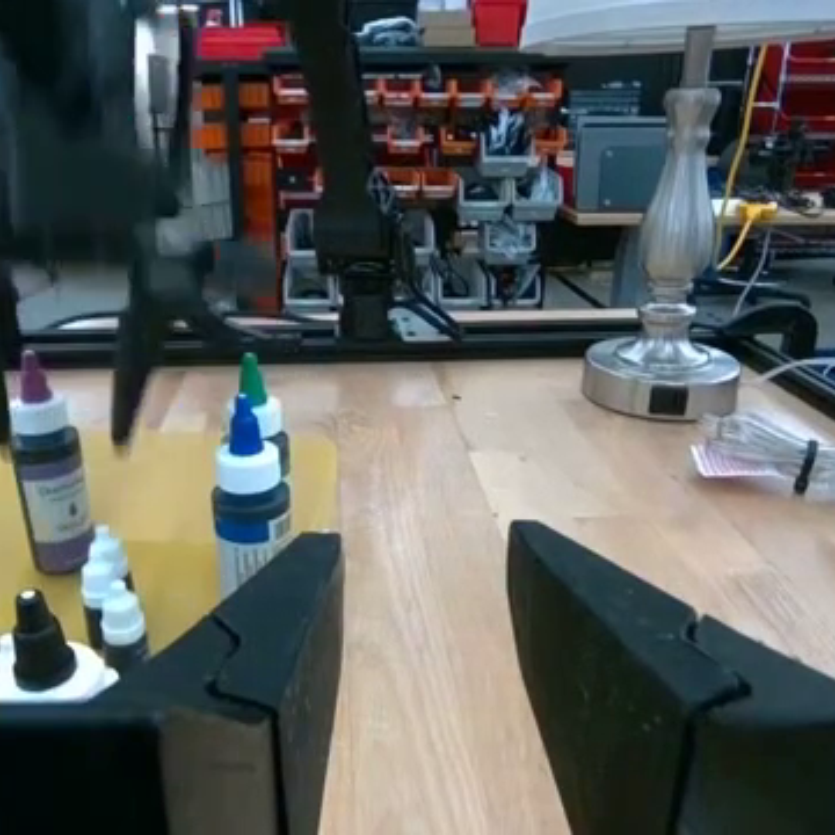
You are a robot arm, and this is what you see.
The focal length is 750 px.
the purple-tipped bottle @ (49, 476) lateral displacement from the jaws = 17 centimeters left
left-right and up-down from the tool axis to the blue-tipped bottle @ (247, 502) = 5 centimeters left, then 7 centimeters down
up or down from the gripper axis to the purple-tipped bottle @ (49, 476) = down
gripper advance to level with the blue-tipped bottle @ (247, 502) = 15 centimeters
